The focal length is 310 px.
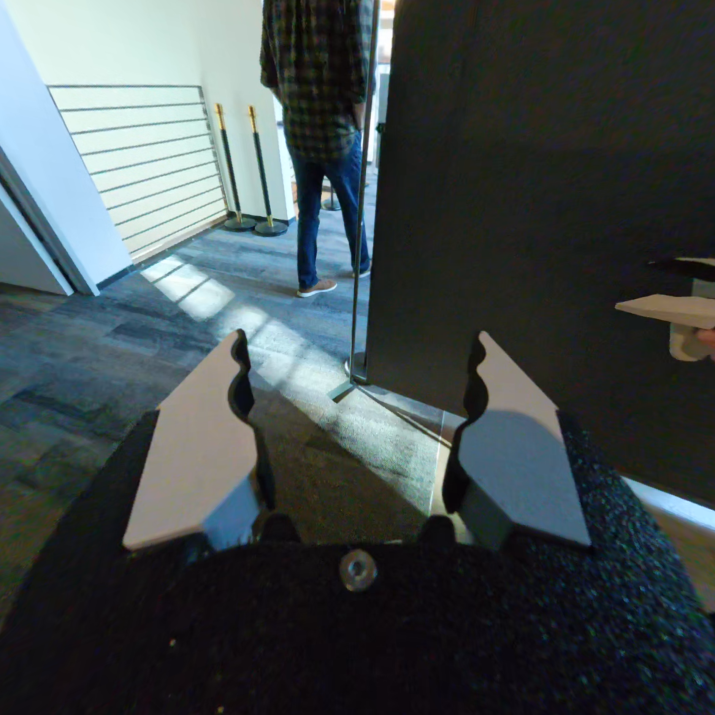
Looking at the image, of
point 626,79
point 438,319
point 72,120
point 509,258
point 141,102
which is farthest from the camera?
point 141,102

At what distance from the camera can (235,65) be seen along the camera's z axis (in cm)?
253.1

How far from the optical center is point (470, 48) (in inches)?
28.63

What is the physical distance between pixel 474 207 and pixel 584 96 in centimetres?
30.8

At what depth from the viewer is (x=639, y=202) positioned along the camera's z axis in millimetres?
724

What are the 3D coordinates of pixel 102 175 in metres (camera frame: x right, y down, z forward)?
(-1.751, -1.252, 2.131)

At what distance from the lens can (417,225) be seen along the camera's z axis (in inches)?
40.42

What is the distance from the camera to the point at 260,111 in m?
2.683

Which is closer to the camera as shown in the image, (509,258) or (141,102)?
(509,258)

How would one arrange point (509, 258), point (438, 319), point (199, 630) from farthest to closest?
1. point (438, 319)
2. point (509, 258)
3. point (199, 630)

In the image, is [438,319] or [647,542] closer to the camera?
[647,542]

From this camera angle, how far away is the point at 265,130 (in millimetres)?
2765

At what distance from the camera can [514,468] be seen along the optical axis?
7.1 cm

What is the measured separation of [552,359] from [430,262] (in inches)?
21.03

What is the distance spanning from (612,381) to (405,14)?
3.904 feet

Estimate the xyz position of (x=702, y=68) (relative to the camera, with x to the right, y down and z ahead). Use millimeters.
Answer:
(651, -544, 575)

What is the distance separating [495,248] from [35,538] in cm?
180.2

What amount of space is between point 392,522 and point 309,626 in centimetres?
122.3

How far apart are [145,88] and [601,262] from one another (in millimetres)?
3191

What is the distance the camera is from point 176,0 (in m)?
2.357

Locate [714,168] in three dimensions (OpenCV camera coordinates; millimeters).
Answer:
(749, -396, 637)

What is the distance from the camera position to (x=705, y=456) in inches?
38.93
